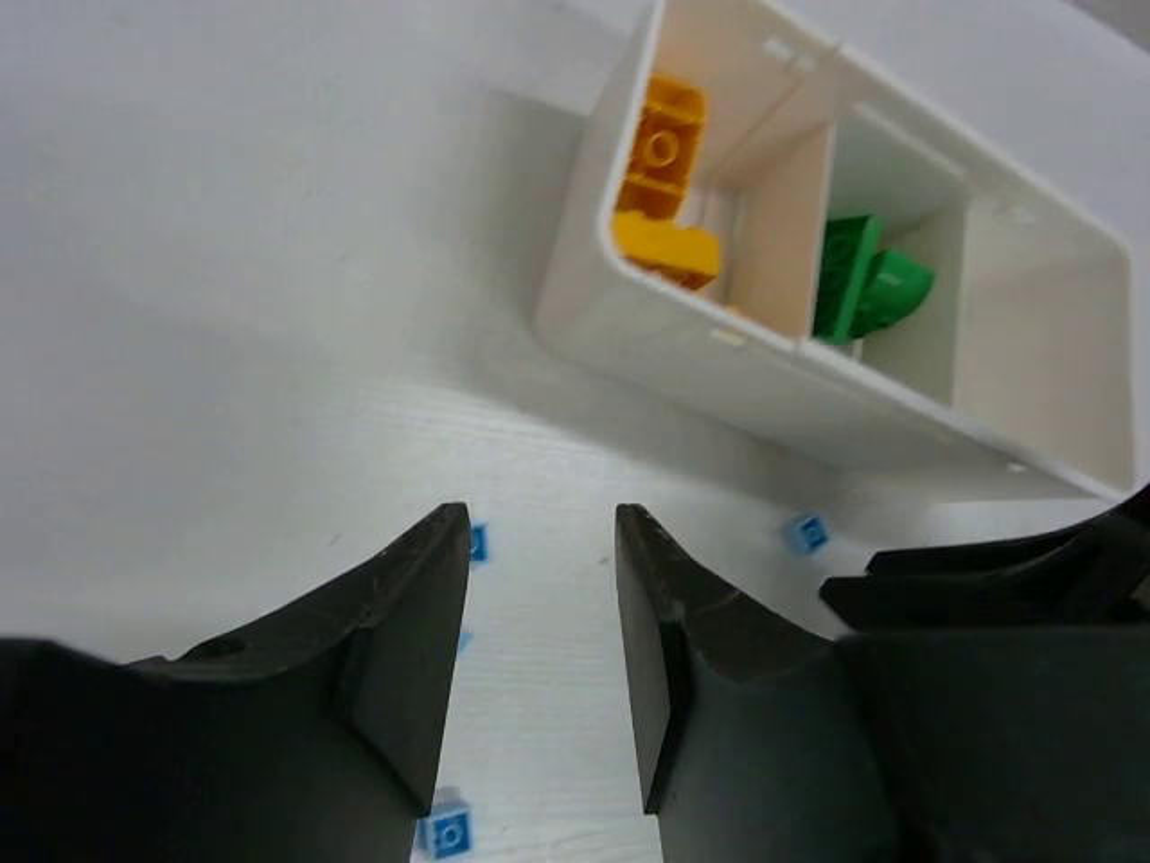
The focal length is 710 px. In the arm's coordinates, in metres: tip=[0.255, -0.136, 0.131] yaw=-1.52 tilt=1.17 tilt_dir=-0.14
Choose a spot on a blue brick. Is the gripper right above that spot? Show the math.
Blue brick: pixel (807, 533)
Where the gripper would land: (421, 560)
Offset right in the image: about 0.181 m
Offset up in the image: about 0.017 m
Image right, in the arm's axes = (cos(yaw), sin(yaw)) = (cos(-1.52), sin(-1.52)) = (0.051, -0.999)
Image up, in the arm's axes = (-sin(yaw), cos(yaw)) = (0.999, 0.051)
Move = offset right * image right + offset up * image up = 0.181 * (0.051, -0.999) + 0.017 * (0.999, 0.051) = (0.026, -0.180) m
Target = tip + move = (0.255, -0.136) + (0.026, -0.180) = (0.281, -0.316) m
Distance to move = sqrt(0.026^2 + (-0.180)^2) = 0.182 m
Lined up (within 0.02 m)? 0.182 >= 0.02, so no
